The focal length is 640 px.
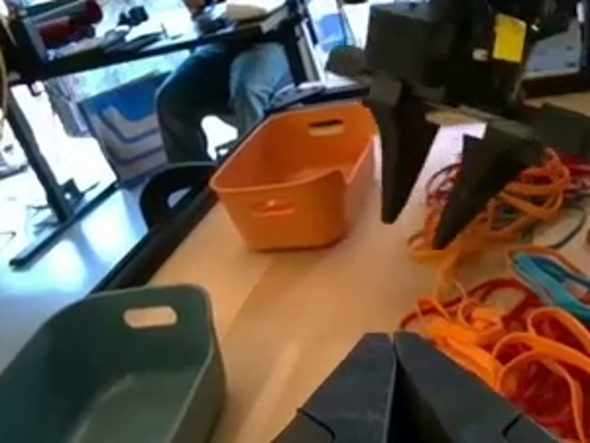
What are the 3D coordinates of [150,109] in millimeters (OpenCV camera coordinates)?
(-638, -497, 2907)

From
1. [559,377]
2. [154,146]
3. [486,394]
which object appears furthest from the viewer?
[154,146]

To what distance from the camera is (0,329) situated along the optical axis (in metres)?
2.245

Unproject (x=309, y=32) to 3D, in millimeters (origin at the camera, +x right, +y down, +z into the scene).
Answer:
(53, -627, 2149)

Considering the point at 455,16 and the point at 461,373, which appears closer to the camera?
the point at 461,373

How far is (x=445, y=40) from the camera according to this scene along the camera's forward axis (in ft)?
1.054

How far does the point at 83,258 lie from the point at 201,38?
1114 millimetres

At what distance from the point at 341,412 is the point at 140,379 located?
1.086 feet

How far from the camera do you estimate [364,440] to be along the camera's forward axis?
0.066m

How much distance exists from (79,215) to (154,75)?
2.373 feet

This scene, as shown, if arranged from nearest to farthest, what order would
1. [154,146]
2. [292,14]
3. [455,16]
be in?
[455,16], [292,14], [154,146]

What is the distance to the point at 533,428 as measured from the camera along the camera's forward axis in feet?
0.224

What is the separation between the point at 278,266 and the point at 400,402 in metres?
0.382

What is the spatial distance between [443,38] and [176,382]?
24.1cm

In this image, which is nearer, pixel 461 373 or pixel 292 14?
pixel 461 373

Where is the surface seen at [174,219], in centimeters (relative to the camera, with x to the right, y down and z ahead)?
(-10.4, -0.1, 56.5)

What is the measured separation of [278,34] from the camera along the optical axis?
6.762 ft

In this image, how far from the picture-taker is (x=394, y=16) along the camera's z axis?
0.336 m

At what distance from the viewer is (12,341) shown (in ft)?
7.005

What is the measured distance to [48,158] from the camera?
9.578ft

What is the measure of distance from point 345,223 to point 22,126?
2.508 metres

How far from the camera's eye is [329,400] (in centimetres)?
7.6
